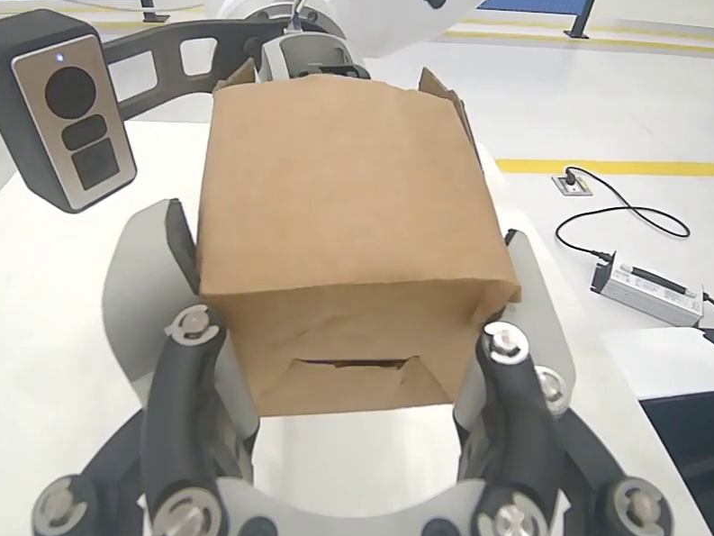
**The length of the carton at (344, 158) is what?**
Physically, the carton at (344, 158) is about 10.6 cm in length.

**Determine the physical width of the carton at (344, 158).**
Width-wise, the carton at (344, 158) comes in at 7.5 cm.

